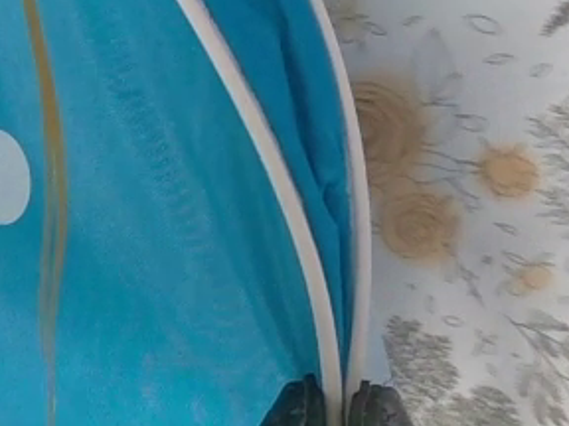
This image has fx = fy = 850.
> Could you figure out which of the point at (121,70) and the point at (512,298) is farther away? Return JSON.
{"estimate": "point at (512,298)"}
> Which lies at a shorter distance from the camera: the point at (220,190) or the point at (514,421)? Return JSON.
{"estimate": "point at (220,190)"}
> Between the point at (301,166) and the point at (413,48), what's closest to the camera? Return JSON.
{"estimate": "point at (301,166)"}
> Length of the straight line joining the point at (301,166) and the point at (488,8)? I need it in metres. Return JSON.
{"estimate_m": 0.175}
